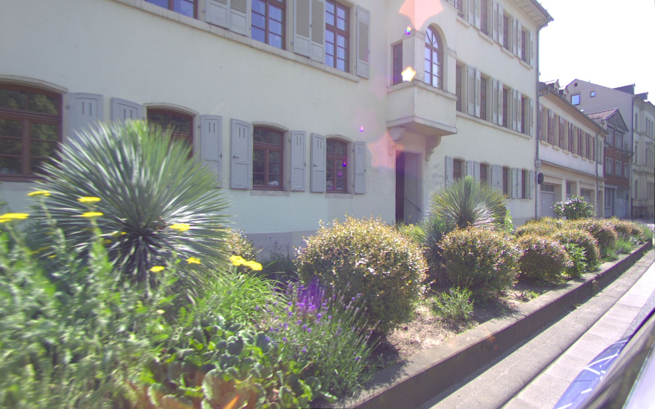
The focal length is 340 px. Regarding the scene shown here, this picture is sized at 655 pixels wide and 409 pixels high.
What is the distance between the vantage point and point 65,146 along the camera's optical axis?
5499mm

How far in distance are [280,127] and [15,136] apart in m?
6.97

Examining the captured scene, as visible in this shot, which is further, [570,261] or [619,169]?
[619,169]

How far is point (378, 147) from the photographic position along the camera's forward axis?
10.4 metres

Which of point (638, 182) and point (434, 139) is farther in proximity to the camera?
point (638, 182)

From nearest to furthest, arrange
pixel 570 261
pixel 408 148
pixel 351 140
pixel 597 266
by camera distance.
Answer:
pixel 570 261, pixel 597 266, pixel 351 140, pixel 408 148

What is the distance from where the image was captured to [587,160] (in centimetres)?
2582

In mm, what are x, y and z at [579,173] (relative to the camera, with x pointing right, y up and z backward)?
(18160, 1827, -24023)

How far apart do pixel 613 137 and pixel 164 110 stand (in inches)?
1747

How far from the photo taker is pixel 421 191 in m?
11.8

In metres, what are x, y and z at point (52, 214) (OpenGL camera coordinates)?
(-1.55, -0.08, -1.94)

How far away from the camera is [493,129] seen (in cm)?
1509

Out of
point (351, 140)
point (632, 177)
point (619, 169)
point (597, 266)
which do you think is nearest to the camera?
point (597, 266)

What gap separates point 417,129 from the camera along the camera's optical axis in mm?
11086

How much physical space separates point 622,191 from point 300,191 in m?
44.1

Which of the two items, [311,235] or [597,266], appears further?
[311,235]

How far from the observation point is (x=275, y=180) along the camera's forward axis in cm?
831

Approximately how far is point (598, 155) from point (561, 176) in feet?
37.8

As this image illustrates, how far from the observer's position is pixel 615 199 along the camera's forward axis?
35.9 metres

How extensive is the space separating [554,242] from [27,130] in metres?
8.94

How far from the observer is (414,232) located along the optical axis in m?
5.55

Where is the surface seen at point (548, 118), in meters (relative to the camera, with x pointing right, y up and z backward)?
(13.10, 4.60, -19.70)

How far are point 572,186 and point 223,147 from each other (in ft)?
86.1
